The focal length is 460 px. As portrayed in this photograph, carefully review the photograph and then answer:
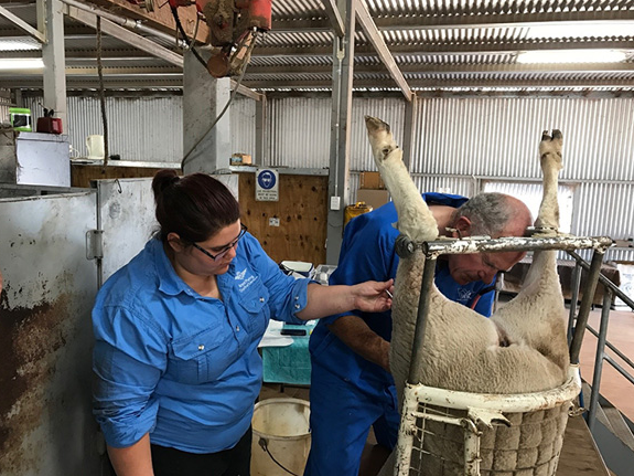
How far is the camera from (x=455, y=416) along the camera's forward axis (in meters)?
0.98

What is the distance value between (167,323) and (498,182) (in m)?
10.6

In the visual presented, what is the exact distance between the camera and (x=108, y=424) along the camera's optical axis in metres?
1.41

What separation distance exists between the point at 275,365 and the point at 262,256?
1657 millimetres

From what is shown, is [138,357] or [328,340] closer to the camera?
[138,357]

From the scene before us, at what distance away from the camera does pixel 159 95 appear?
12624 mm

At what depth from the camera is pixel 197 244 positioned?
1510 millimetres

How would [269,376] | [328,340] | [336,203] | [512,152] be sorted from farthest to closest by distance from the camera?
[512,152] → [336,203] → [269,376] → [328,340]

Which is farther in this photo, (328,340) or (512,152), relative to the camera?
(512,152)

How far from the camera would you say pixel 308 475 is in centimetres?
210

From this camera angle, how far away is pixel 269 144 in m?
12.3

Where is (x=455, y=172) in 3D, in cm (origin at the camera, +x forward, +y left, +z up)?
(1116, -336, 157)

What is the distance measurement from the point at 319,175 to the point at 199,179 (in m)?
4.55

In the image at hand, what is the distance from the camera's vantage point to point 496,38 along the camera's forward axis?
713 cm

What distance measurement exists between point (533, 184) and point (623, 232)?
2.19 m

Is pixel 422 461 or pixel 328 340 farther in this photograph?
pixel 328 340

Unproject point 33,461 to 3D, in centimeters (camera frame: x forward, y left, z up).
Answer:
(155, 96, -75)

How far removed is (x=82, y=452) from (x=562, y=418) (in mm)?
1710

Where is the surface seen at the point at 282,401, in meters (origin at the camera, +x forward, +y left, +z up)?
(3.10, 0.23, -1.10)

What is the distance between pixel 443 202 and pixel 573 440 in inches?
50.8

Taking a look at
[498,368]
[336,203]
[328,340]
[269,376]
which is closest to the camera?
[498,368]

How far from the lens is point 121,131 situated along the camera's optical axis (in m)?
13.1

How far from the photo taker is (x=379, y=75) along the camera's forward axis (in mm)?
9525
